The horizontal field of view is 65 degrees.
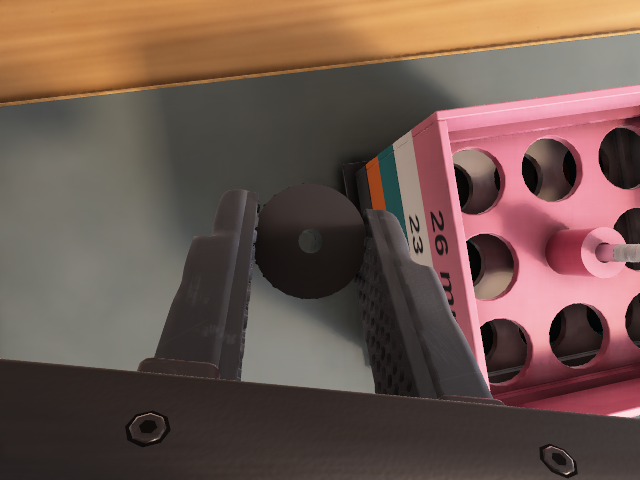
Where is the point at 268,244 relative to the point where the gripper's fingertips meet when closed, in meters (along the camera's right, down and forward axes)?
(-0.010, 0.005, -0.015)

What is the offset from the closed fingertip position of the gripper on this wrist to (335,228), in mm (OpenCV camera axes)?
(8, 0, -13)

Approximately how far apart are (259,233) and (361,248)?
0.029 metres

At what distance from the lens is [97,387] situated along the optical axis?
0.060 meters

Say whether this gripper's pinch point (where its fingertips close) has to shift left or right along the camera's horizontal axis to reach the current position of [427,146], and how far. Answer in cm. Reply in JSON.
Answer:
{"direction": "right", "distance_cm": 4.1}

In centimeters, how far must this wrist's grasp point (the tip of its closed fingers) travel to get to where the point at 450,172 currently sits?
5.1

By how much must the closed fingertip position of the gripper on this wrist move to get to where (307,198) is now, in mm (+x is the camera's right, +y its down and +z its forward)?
(1, -8, -13)

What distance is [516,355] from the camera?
0.222 metres

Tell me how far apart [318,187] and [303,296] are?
3.1 centimetres

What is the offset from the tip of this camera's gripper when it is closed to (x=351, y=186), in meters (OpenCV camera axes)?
(0.022, -0.028, 0.138)

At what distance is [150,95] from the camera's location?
0.284 m

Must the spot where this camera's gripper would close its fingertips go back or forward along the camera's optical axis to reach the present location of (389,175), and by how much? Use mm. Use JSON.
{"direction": "forward", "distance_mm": 73}

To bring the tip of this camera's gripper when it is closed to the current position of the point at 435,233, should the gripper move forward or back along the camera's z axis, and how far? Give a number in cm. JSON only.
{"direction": "forward", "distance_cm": 2.8}

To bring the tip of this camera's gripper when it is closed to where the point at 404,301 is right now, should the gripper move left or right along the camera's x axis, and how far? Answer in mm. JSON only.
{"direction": "right", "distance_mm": 23}

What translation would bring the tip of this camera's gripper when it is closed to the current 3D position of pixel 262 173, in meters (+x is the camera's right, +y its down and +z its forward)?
(-0.030, -0.035, 0.139)

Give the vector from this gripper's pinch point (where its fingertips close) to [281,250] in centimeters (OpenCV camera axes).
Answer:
(-0.7, 0.6, -1.5)

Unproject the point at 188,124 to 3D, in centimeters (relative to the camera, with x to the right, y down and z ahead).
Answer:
(-7.5, -6.6, 28.7)

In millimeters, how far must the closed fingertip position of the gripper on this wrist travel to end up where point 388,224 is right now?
26

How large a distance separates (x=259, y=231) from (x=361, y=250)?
0.095 feet

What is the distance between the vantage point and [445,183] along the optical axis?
0.164 meters
